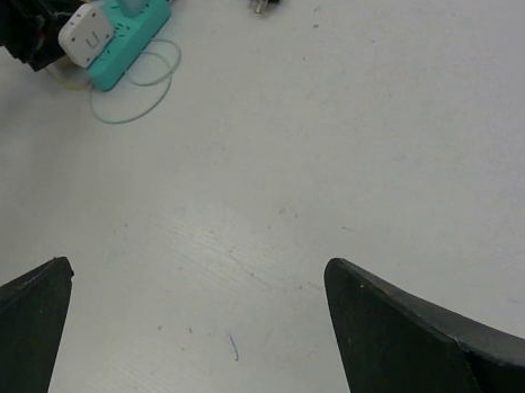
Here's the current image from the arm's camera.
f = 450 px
- If the image centre were the origin and the x-axis pointed left, would the white plug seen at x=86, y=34's x value be negative or positive?
Options: negative | positive
- positive
- Suppose the photo fades out column by column, beginning on the right. Is the white plug gone before the middle of the picture?
Options: yes | no
- no
